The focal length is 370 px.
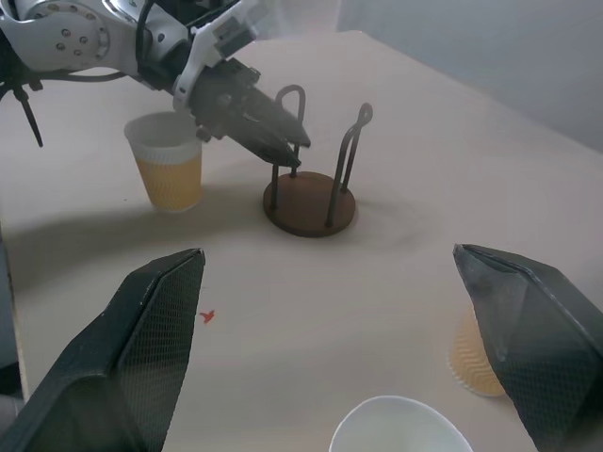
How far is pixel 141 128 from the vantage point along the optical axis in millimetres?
363

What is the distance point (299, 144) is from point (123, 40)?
6.47 inches

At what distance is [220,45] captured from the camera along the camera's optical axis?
27.8cm

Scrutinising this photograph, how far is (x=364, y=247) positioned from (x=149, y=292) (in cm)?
33.7

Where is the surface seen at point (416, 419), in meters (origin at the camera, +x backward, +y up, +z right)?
(-0.211, -0.111, 0.069)

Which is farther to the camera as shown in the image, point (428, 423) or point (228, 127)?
point (228, 127)

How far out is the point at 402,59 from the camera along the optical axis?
0.852 metres

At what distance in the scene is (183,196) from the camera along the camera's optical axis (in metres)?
0.390

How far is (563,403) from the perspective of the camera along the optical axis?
2.51 inches

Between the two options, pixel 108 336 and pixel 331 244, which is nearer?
pixel 108 336

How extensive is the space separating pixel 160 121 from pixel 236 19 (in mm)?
146

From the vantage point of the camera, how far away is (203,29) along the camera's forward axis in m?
0.270

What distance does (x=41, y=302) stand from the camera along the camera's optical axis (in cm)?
31.2

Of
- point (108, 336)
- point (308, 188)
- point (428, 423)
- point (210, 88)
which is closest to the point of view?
point (108, 336)

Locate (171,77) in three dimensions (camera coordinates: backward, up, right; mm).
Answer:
(-302, 121, -102)

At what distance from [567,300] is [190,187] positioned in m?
0.364

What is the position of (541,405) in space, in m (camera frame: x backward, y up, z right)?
(-0.068, -0.034, 0.045)

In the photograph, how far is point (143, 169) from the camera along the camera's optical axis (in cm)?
36.5

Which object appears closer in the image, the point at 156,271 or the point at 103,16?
the point at 156,271

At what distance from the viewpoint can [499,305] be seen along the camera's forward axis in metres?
0.080

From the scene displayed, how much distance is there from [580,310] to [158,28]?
0.325 m

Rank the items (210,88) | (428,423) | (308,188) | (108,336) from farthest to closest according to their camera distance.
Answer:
1. (308,188)
2. (210,88)
3. (428,423)
4. (108,336)

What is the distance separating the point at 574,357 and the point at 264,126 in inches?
11.45
